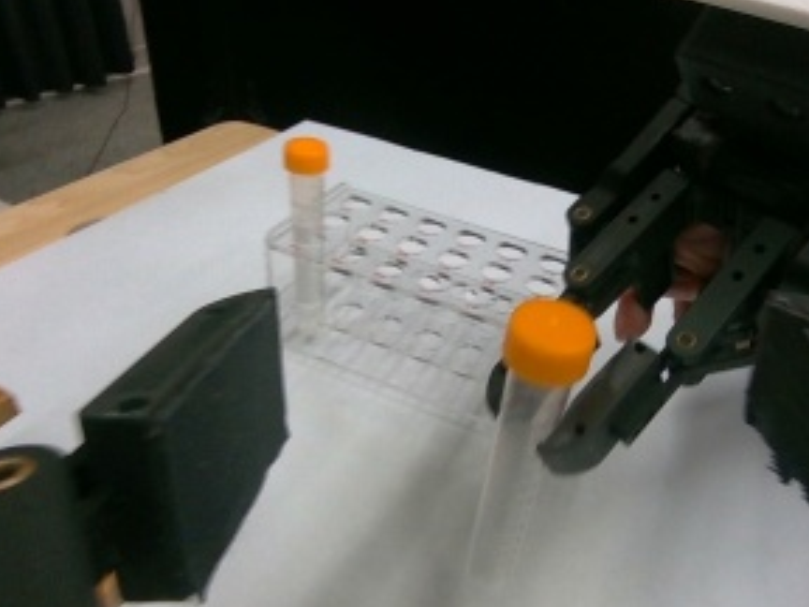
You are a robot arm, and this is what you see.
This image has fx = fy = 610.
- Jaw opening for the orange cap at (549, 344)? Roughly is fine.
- ~0.02 m
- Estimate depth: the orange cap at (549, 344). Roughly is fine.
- ~0.14 m
